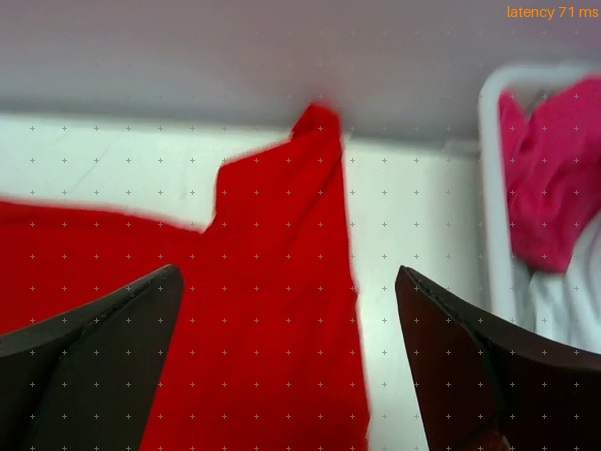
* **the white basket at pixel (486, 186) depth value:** 0.27 m
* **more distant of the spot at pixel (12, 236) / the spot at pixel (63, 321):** The spot at pixel (12, 236)
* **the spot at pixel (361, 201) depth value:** 0.38 m
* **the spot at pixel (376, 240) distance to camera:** 0.36 m
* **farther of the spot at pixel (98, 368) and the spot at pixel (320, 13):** The spot at pixel (320, 13)
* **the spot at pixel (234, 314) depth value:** 0.33 m
